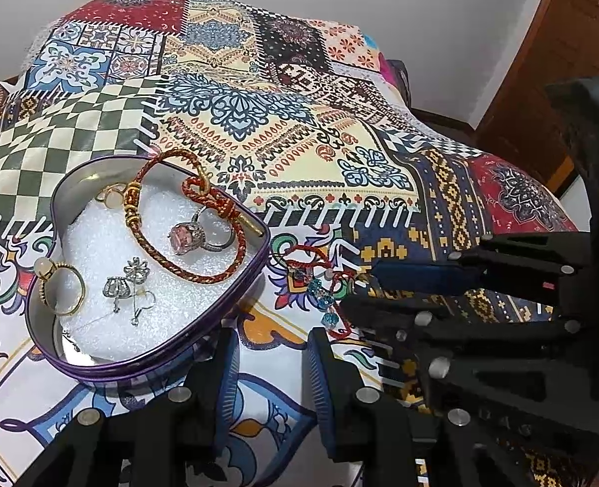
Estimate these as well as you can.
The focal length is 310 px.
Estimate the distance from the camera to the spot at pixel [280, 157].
17.5 cm
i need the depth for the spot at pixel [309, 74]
47.9 cm
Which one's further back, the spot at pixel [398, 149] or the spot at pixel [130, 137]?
the spot at pixel [398, 149]
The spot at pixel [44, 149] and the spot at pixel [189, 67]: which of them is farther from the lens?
the spot at pixel [189, 67]
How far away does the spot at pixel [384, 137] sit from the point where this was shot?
24.6 cm
